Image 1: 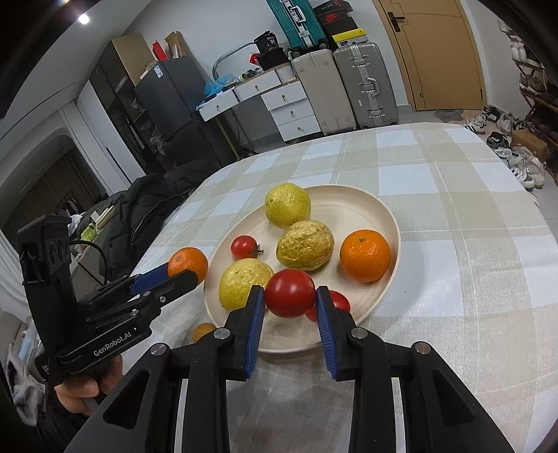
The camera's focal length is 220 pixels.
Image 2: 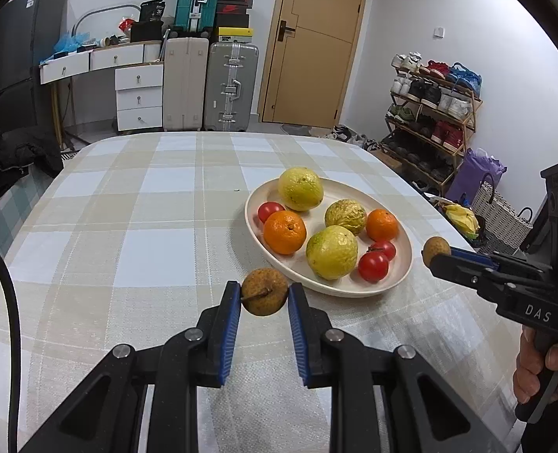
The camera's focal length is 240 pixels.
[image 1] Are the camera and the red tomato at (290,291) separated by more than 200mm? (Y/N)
N
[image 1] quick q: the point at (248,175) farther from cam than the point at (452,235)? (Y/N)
Y
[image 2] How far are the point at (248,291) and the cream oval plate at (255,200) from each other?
210mm
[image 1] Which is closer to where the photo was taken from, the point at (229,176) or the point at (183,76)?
The point at (229,176)
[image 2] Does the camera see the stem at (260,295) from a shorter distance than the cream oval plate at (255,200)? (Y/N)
Y
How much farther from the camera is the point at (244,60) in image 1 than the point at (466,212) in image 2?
833mm
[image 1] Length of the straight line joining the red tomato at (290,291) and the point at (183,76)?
2756mm
